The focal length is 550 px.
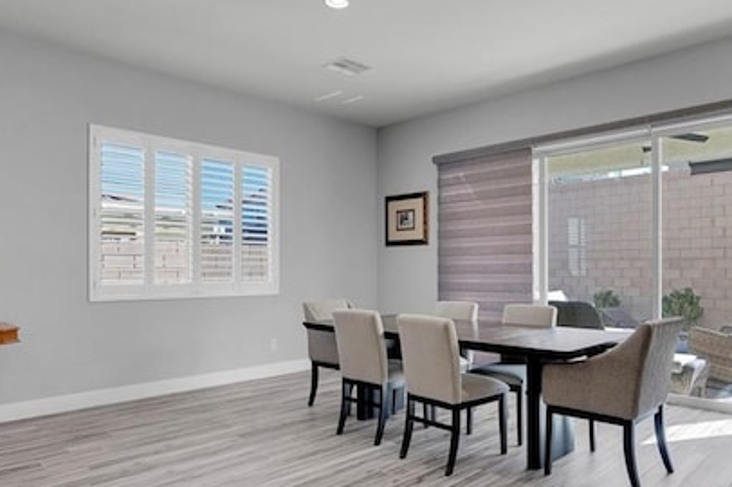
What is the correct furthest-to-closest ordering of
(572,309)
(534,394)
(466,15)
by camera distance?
1. (572,309)
2. (466,15)
3. (534,394)

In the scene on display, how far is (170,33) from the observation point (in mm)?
4335

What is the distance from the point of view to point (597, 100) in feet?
15.2

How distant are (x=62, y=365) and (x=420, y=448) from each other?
3.03 metres

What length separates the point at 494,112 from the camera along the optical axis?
5541 mm

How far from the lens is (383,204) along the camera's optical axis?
6803 millimetres

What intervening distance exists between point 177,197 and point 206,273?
29.3 inches

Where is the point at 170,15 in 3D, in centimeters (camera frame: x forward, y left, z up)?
(402, 130, 154)

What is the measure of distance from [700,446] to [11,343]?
4761 millimetres

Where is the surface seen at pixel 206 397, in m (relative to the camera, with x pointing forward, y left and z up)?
(4.92, 1.37, -1.36)

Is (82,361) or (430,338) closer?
(430,338)

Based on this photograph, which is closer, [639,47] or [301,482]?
[301,482]

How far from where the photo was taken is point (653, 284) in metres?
4.21

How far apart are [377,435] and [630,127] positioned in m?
3.19

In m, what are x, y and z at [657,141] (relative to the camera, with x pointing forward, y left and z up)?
(4.26, -2.39, 0.84)

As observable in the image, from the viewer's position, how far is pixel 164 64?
16.4ft

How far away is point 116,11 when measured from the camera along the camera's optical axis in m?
4.02

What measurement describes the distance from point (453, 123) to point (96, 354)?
405 centimetres

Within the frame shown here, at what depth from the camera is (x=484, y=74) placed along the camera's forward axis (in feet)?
16.1

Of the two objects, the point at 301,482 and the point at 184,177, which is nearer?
the point at 301,482

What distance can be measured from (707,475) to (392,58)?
373cm

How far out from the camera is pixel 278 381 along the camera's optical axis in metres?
5.52

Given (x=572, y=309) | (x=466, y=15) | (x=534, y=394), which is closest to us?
(x=534, y=394)
